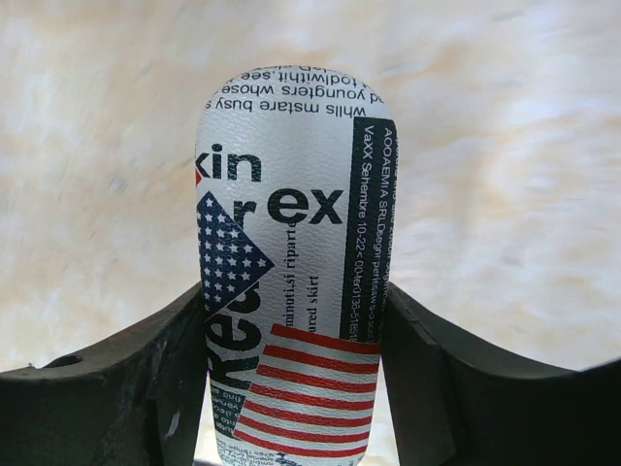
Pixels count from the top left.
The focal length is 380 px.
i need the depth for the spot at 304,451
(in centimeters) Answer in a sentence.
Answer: The spot at 304,451 sits 12.8cm from the camera.
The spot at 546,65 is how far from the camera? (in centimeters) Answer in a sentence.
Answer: Relative to the camera, the spot at 546,65 sits at a depth of 20.2cm.
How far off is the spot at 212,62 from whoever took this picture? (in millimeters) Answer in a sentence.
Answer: The spot at 212,62 has a depth from the camera of 206mm.
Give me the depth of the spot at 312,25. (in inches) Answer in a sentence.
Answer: The spot at 312,25 has a depth from the camera of 8.0in.
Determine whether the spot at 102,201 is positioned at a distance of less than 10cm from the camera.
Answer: No.
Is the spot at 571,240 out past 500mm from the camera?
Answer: No.
